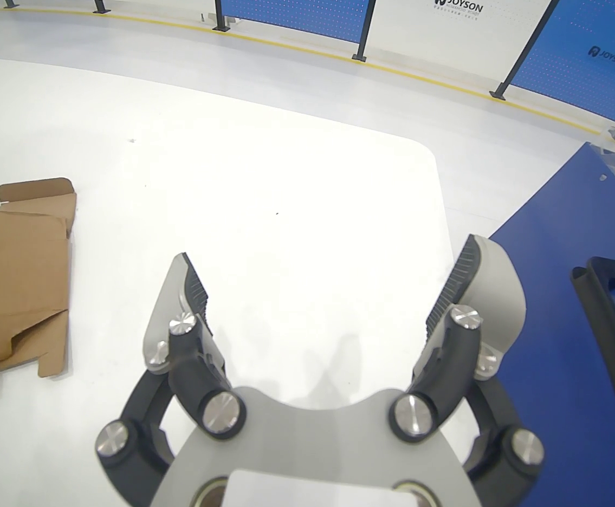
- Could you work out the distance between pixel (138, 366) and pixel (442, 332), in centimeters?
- About 23.3 cm, straight-line.
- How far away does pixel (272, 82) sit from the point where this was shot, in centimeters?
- I'd estimate 216.5 cm.
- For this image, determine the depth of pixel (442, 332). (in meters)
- Approximately 0.080 m.
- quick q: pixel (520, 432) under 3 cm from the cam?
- no
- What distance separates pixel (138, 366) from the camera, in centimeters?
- 21.3 cm or so.
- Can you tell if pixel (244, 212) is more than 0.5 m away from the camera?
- no
